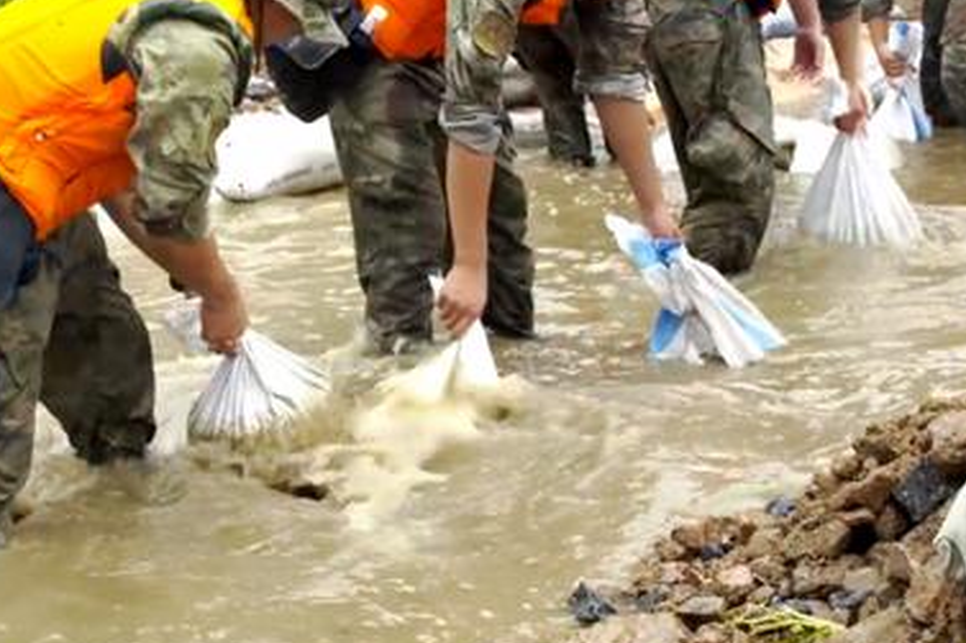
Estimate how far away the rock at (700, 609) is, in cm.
443.8
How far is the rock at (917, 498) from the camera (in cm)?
443.4
